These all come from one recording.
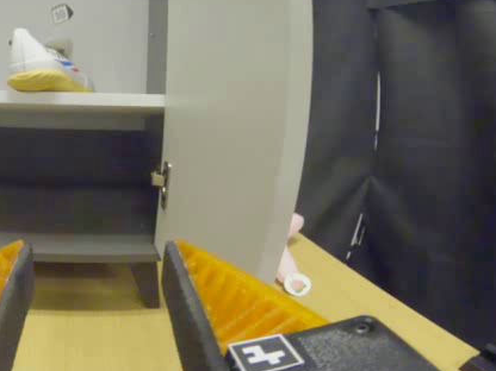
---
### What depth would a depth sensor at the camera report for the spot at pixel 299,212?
I'd say 118.9cm.

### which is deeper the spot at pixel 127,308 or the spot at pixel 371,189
That's the spot at pixel 371,189.

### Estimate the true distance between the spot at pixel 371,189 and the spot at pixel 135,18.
Just about 96.3cm.

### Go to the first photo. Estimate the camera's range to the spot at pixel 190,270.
I'd say 13.3cm.

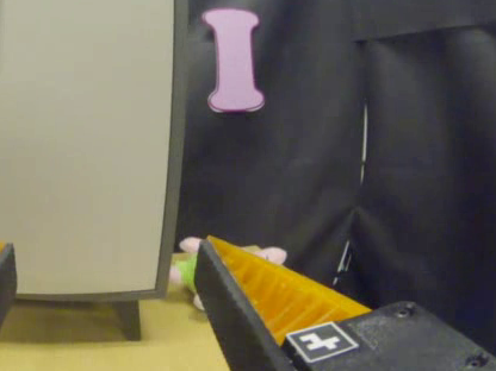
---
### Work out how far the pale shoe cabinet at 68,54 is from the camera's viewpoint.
Depth: 33.4cm.

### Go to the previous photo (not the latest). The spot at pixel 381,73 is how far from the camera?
Looks like 111.3cm.

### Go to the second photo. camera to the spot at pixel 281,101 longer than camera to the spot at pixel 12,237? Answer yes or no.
yes

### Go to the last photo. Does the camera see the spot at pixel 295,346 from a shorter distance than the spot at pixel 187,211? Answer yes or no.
yes

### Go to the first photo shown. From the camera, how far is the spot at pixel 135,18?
Approximately 60.5cm.

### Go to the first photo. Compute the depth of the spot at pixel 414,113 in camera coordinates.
Its depth is about 106.4cm.

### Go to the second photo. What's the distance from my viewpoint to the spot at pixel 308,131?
It's roughly 111.8cm from the lens.

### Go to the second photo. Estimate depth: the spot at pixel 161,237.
Maybe 45.0cm.

